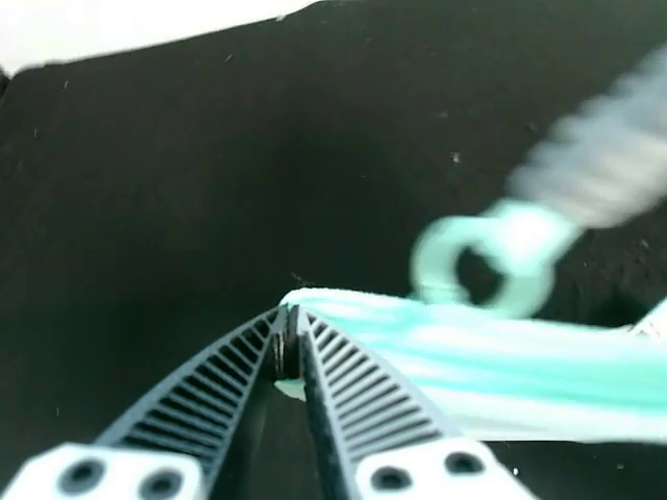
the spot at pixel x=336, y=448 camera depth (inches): 3.4
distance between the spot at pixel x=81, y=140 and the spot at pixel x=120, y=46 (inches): 5.0
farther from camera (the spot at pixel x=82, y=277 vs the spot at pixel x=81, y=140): spot at pixel x=81, y=140
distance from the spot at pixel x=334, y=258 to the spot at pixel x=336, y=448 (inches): 11.4
